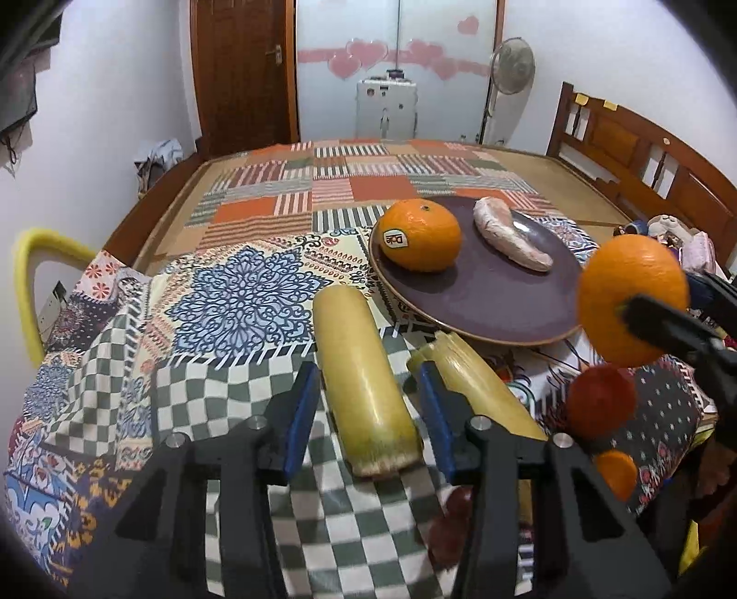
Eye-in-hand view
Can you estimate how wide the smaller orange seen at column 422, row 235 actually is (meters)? Approx. 0.063 metres
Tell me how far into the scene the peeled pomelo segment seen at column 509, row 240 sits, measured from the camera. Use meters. Approx. 0.221 metres
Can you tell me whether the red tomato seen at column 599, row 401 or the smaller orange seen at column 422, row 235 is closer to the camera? The red tomato
